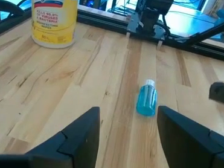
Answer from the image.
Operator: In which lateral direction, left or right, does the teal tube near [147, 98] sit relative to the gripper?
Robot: Right
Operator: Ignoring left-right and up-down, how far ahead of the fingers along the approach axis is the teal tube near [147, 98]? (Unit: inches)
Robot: 9.3 in
